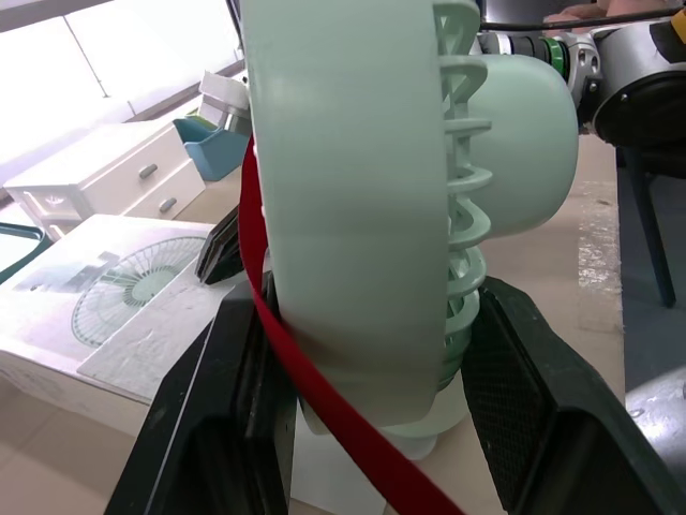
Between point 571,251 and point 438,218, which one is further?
point 571,251

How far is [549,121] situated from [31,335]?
1.068 feet

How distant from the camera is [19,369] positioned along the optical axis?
29.6 cm

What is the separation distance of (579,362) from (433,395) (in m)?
0.025

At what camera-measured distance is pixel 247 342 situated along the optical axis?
6.4 cm

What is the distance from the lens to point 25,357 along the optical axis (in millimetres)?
265

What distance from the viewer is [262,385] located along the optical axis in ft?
0.201

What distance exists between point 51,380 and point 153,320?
0.089m

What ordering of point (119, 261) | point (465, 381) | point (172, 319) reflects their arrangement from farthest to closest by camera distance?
point (119, 261)
point (172, 319)
point (465, 381)

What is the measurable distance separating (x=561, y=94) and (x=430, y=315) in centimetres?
7.7

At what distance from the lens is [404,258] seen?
0.201 ft

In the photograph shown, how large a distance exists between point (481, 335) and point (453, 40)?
50 millimetres

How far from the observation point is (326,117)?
0.194 feet

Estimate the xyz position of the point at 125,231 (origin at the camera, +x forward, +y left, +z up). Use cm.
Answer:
(36.7, 19.0, 2.3)

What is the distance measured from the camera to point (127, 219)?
1.264ft

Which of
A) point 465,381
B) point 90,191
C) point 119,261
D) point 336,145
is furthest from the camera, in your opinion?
point 90,191

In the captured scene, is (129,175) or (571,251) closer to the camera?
(571,251)

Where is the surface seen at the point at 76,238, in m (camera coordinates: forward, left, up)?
(0.374, 0.238, 0.016)

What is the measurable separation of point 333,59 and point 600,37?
0.311 meters

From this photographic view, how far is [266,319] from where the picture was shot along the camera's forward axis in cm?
6.7

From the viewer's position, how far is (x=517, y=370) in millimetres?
63

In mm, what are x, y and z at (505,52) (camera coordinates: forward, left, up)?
(275, -107, 135)

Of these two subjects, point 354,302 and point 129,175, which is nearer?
point 354,302
